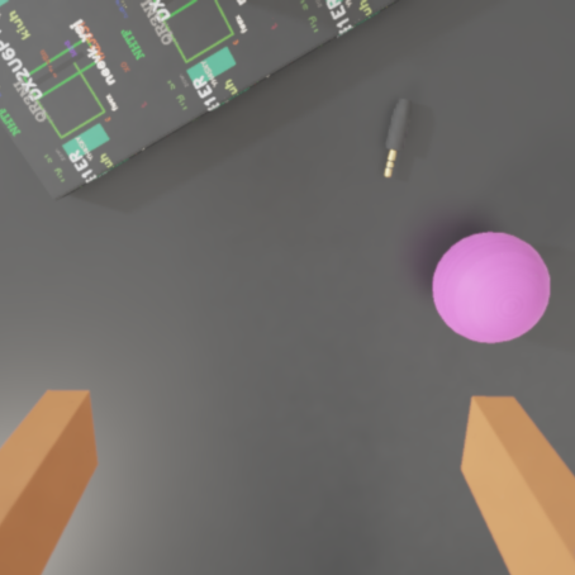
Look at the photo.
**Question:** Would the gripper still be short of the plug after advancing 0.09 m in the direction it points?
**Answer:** Yep.

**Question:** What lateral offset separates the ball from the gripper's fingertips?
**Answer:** Right: 0.098 m.

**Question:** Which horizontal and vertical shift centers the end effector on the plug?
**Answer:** Right: 0.058 m / up: 0.054 m.

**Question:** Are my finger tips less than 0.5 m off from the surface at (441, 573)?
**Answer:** Yep.

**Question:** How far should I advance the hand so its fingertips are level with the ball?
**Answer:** 0.139 m.

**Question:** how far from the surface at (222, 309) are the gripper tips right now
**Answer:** 0.198 m.

